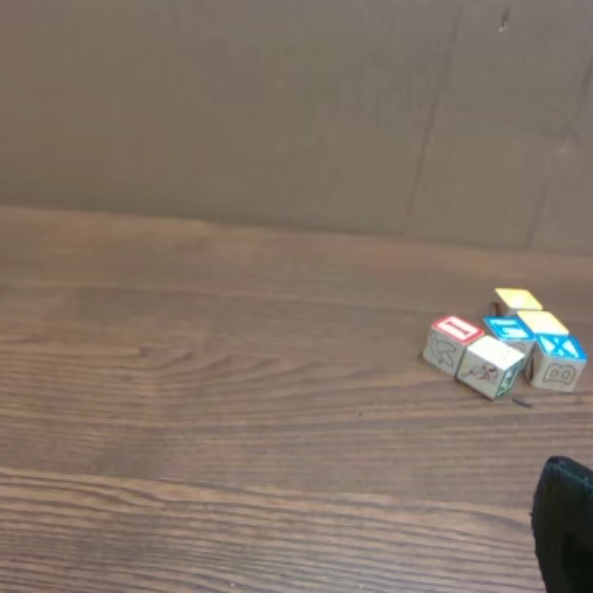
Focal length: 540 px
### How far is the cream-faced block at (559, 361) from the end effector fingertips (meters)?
0.364 m, roughly.

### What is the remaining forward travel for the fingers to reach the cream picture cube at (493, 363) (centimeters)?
Estimated 24.3 cm.

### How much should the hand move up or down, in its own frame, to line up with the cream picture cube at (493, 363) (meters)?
Move 0.132 m down.

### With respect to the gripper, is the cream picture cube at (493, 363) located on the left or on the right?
Confirmed: right.

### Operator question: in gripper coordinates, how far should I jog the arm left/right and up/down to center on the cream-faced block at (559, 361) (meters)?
It's 0.224 m right and 0.137 m down in the gripper's frame.

